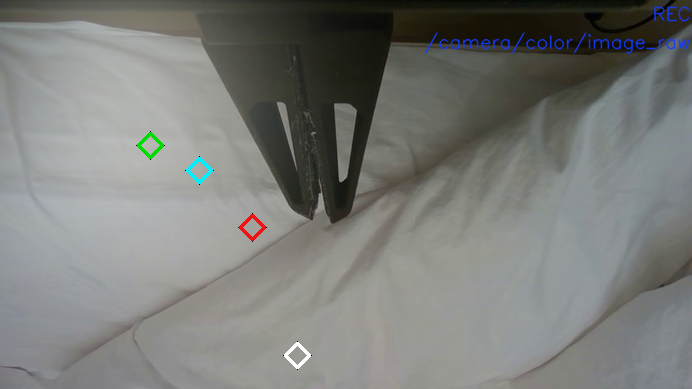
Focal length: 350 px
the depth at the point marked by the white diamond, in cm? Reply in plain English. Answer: 35.2 cm, roughly.
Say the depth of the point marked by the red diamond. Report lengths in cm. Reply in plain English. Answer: Roughly 33.5 cm.
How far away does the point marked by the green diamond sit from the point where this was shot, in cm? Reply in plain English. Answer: 33.4 cm, roughly.
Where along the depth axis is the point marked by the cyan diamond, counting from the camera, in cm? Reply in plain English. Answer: I'd say 33.1 cm.
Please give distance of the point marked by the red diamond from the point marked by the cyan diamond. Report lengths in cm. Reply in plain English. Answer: Approximately 7.4 cm.
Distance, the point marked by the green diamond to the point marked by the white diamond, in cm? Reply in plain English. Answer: They're about 25.3 cm apart.
